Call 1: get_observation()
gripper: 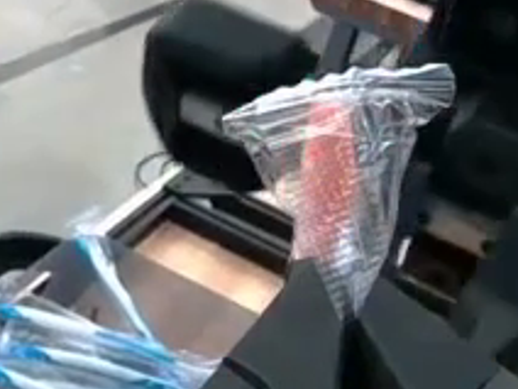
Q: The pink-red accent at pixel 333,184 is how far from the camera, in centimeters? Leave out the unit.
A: 10.7
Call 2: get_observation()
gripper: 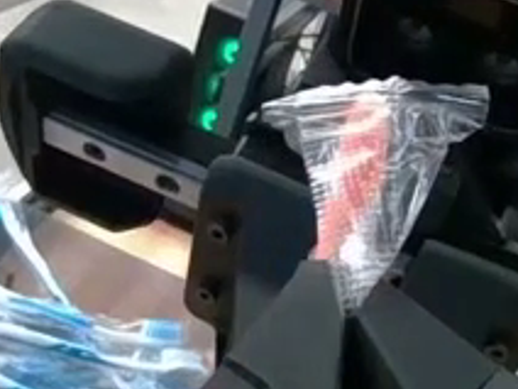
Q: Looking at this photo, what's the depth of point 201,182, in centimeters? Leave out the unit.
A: 19.0
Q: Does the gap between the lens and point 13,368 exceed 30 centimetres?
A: Yes.
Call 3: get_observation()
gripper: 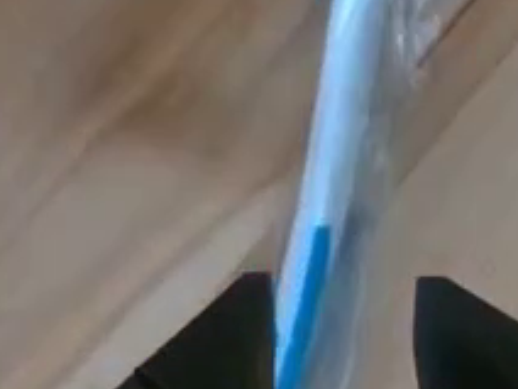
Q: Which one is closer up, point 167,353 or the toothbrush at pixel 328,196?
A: point 167,353
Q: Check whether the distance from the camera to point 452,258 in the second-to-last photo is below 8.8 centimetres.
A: No.
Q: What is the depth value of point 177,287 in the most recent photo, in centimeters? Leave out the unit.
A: 15.1
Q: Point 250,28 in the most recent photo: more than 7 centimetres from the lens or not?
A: Yes.
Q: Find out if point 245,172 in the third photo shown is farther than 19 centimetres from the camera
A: No.
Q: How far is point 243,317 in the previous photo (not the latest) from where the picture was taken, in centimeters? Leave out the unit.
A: 17.3
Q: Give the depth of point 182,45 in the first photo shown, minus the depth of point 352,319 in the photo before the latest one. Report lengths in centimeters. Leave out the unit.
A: 11.8
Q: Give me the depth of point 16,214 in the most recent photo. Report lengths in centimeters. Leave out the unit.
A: 13.8
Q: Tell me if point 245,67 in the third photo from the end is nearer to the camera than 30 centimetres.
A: Yes.
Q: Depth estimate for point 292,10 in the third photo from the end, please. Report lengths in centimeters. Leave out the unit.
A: 443.5
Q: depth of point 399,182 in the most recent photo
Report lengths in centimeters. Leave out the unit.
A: 14.9
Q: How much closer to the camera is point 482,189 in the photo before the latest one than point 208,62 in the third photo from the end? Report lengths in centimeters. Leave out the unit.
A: 2.9
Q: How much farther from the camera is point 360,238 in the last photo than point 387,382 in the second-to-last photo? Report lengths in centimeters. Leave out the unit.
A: 7.6
